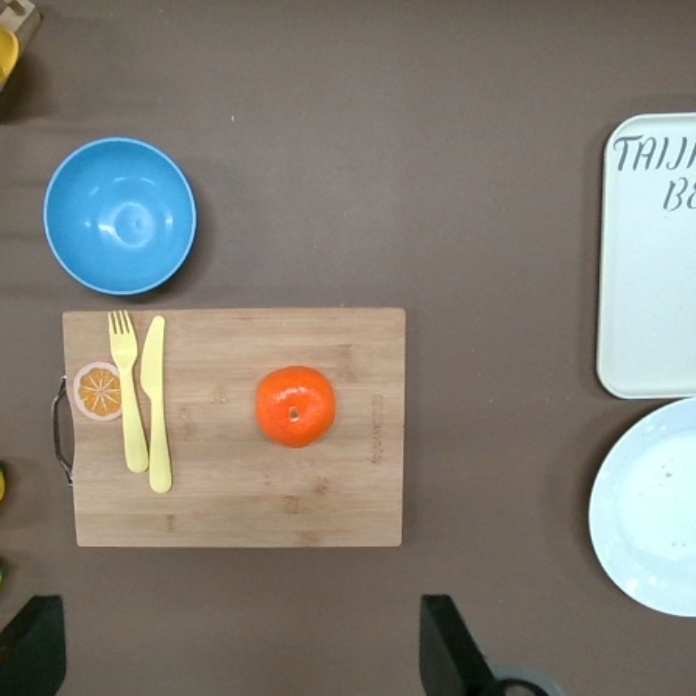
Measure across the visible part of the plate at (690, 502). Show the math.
Actual span ≈ 21.9 cm
Edges: (681, 400), (681, 615)
Apparent span = 615 - 400 = 215 px
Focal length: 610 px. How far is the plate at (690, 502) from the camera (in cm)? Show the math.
Depth = focal length · actual span / apparent span = 610 · 21.9 / 215 = 62.1 cm
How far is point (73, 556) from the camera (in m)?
0.625
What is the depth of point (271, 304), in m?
0.589
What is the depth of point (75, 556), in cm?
62.5
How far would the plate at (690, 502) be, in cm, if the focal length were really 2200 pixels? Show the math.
Depth = focal length · actual span / apparent span = 2200 · 21.9 / 215 = 224.1 cm
